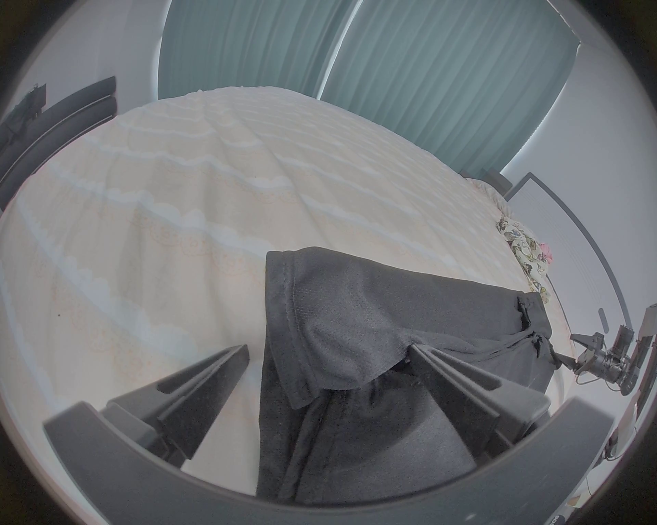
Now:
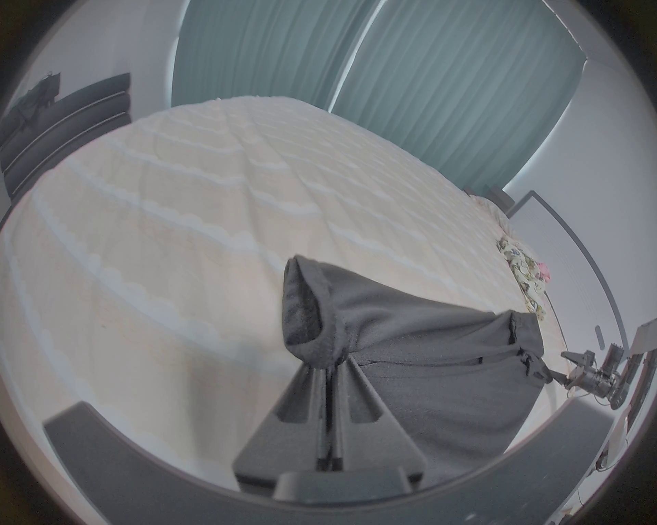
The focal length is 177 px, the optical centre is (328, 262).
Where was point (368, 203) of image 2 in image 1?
[353, 178]
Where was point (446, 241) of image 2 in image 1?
[443, 219]
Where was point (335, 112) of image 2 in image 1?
[323, 99]
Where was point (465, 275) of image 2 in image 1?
[466, 254]
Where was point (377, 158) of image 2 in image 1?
[366, 139]
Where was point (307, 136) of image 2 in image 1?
[289, 119]
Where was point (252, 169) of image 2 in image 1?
[222, 149]
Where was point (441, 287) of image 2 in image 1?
[440, 266]
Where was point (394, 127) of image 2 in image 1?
[385, 112]
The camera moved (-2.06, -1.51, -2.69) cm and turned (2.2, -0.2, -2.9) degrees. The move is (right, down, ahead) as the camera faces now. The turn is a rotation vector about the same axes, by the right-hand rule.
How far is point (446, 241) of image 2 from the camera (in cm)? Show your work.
Same point in image 1: (443, 219)
Lens distortion: too large to triangulate
Depth ≈ 31.7 cm
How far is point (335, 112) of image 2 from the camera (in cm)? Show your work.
Same point in image 1: (323, 99)
Lens distortion: too large to triangulate
Depth ≈ 111.0 cm
